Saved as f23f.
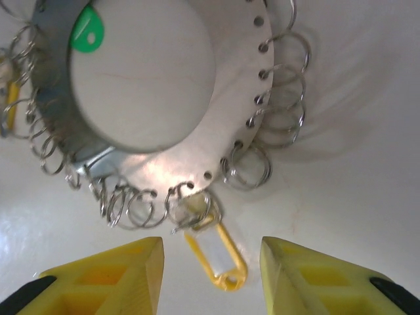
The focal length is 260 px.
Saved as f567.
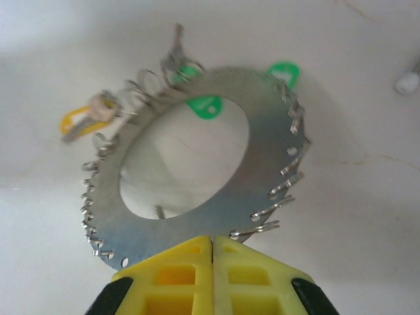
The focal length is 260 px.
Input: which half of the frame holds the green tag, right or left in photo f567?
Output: right
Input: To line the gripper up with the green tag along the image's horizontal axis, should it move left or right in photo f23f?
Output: left
